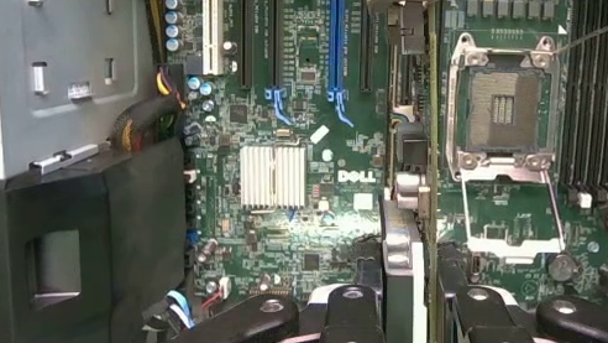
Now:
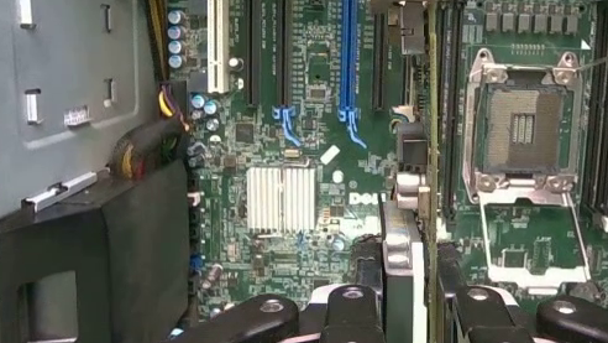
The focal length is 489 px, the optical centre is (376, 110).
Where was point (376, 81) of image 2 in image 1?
[363, 63]
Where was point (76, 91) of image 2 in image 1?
[79, 67]
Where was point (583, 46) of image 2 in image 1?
[560, 31]
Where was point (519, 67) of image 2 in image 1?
[499, 51]
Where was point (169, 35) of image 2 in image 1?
[167, 20]
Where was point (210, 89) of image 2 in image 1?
[206, 71]
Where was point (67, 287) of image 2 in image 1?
[71, 245]
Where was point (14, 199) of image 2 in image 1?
[22, 162]
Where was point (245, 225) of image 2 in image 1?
[238, 202]
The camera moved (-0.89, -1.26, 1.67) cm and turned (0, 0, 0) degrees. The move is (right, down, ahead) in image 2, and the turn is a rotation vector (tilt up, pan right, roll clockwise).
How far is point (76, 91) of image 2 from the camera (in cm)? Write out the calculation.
Same point in image 1: (79, 67)
Lens distortion: small
Without the rotation = (79, 67) rotated by (0, 0, 0) degrees = (79, 67)
Disparity in y = 67 − 91 = -24 px
Pixels from centre = 67 − 110 = -43 px
Depth = (focal length × move down − pixels from centre × move ahead) ÷ disparity = (489 × (-1.26) − (-43) × 1.67) ÷ (-24) = (-616.14 − (-71.81)) ÷ (-24) = -544.33 ÷ (-24) = 22.7 cm
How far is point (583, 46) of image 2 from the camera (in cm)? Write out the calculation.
Same point in image 1: (560, 31)
Lens distortion: small
Without the rotation = (560, 31) rotated by (0, 0, 0) degrees = (560, 31)
Disparity in x = 560 − 583 = -23 px
Pixels from centre = 560 − 376 = 184 px
Depth = (focal length × move right − pixels from centre × move ahead) ÷ disparity = (489 × (-0.89) − 184 × 1.67) ÷ (-23) = (-435.21 − 307.28) ÷ (-23) = -742.49 ÷ (-23) = 32.3 cm
